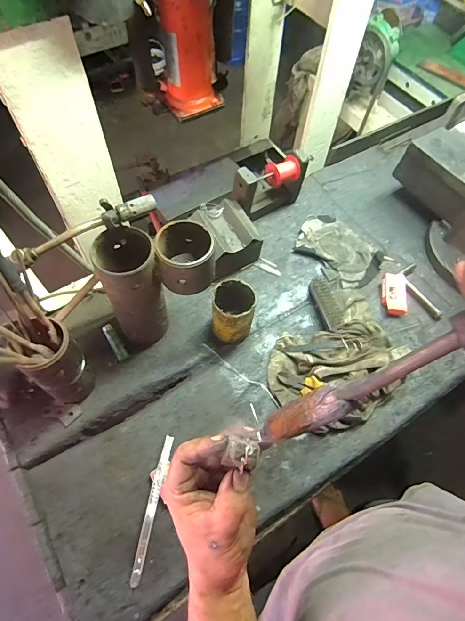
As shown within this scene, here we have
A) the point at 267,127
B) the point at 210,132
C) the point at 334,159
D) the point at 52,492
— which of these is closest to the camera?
the point at 52,492

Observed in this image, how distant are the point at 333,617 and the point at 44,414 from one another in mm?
532

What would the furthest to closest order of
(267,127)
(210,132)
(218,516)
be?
(210,132) > (267,127) > (218,516)

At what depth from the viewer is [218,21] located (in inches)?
32.76

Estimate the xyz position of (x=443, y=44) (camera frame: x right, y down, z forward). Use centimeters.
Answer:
(84.2, -106.4, 148.7)

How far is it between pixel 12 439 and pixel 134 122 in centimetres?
207.8

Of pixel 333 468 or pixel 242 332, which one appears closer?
pixel 333 468

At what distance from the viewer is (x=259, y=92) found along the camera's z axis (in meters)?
1.22

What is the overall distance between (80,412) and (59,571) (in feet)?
0.75

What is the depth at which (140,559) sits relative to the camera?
560mm

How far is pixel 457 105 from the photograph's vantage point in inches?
39.18

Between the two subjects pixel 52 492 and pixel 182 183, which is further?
pixel 182 183

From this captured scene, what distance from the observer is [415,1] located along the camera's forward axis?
159.3 centimetres

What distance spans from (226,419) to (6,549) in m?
1.22

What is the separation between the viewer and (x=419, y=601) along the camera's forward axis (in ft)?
0.90

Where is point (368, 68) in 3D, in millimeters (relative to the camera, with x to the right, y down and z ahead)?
(398, -706, 1086)

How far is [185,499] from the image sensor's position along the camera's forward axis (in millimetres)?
337

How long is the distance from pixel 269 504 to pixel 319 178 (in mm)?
767

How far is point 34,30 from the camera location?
1.687ft

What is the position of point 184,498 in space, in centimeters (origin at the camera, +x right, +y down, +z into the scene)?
(-4.4, 17.1, 33.8)

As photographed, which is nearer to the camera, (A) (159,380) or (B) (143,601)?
(B) (143,601)

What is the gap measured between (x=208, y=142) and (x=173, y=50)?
1510 millimetres

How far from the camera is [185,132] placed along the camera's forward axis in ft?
7.17
